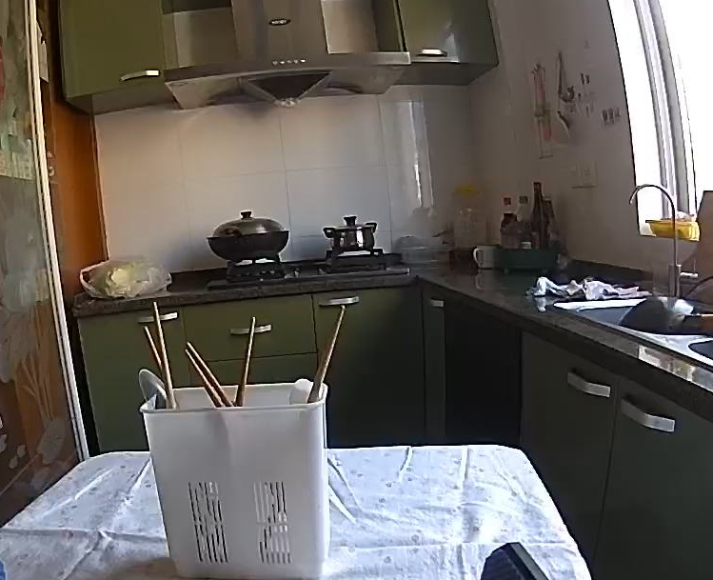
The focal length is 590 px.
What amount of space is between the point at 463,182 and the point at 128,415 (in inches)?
71.59

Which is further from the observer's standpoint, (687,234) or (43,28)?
(43,28)

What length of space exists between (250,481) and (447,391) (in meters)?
1.520

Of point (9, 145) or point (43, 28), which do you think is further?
point (43, 28)

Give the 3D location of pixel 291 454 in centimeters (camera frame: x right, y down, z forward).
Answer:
(-4.7, 12.3, 42.7)

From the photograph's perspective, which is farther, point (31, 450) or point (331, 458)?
point (31, 450)

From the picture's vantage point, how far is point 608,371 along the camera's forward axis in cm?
90.5

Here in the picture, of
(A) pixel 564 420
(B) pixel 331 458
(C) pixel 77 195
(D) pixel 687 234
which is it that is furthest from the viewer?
(C) pixel 77 195

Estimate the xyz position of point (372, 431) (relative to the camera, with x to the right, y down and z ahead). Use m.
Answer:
(0.069, 0.539, 2.216)

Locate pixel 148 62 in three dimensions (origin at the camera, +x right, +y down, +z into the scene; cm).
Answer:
(-76.5, -93.0, 210.4)

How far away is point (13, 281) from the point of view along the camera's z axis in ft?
5.089

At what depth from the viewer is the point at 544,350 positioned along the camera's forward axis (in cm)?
115.7

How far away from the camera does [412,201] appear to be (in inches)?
106.52

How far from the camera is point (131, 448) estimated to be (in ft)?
6.804

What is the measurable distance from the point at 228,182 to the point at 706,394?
88.50 inches

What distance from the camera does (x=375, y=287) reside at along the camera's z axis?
83.91 inches

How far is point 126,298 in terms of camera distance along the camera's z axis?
2.061m

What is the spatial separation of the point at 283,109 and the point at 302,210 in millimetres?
479

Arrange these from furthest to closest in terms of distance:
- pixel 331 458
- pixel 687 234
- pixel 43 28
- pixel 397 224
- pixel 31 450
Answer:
pixel 397 224 > pixel 43 28 > pixel 31 450 > pixel 687 234 > pixel 331 458

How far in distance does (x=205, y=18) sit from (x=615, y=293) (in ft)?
6.910

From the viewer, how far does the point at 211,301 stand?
2.051 metres

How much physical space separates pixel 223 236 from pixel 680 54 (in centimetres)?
176.1

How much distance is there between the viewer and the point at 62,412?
5.945 feet
